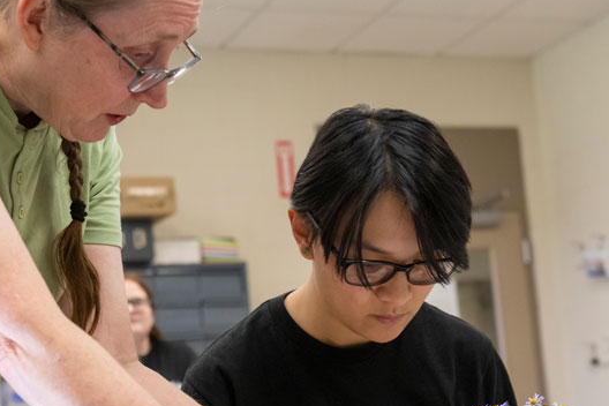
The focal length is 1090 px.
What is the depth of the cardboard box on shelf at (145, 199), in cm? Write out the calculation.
Opposite edges: (120, 199), (176, 199)
Physical span ≈ 27.3 cm
Span in pixels = 176 - 120 = 56 px
Distance from the camera = focal length * physical span / span in pixels = 1090 * 27.3 / 56 = 531.4 cm
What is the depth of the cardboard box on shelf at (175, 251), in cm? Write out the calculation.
Opposite edges: (154, 253), (201, 252)
Physical span ≈ 23.4 cm
Span in pixels = sqrt((201 - 154)^2 + (253 - 252)^2) = 47 px
Distance from the camera = focal length * physical span / span in pixels = 1090 * 23.4 / 47 = 542.7 cm
